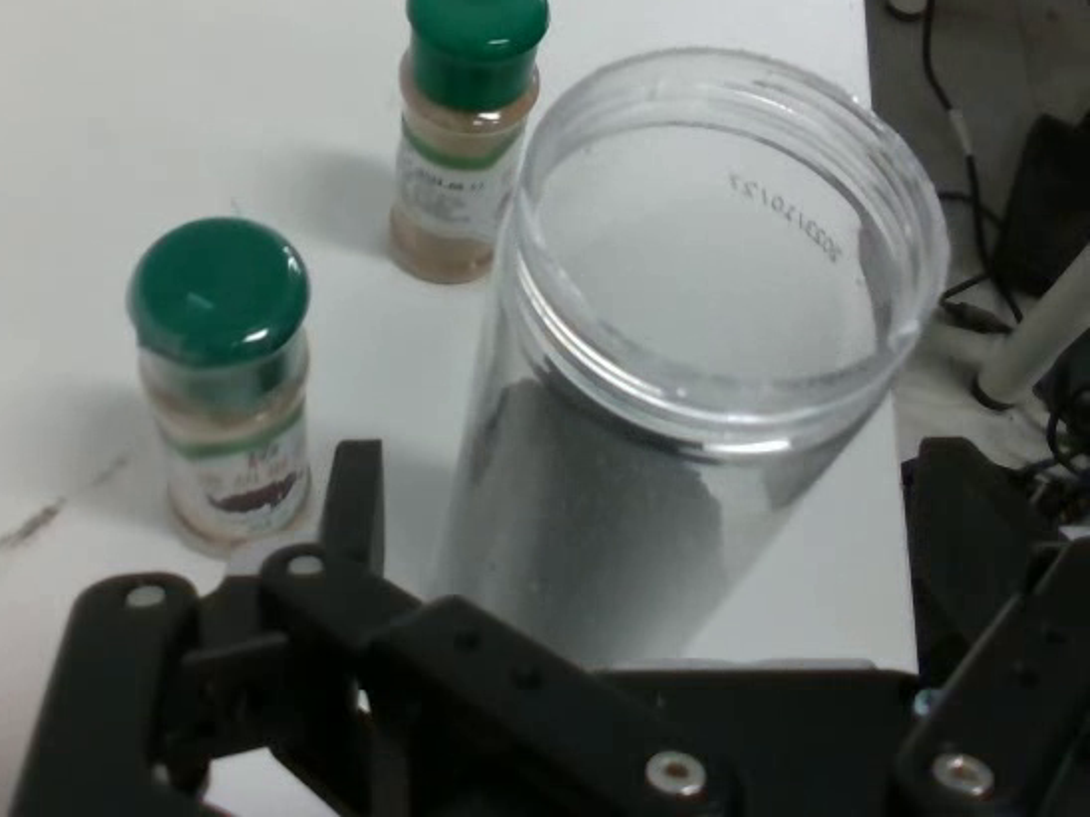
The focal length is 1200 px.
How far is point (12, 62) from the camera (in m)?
0.41
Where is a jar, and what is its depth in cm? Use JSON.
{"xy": [675, 402], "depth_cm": 16.2}
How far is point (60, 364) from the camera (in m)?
0.35
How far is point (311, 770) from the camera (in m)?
0.14
